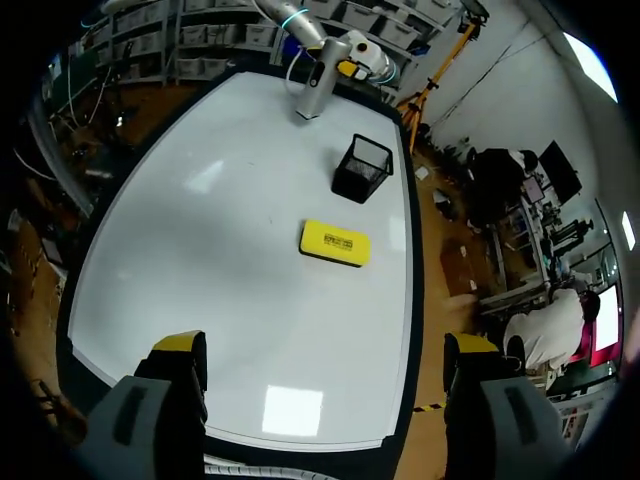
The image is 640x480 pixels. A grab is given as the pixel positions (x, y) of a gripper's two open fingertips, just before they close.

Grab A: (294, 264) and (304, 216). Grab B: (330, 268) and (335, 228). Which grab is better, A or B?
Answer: B

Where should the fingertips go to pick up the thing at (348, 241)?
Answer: [[329, 273], [335, 224]]

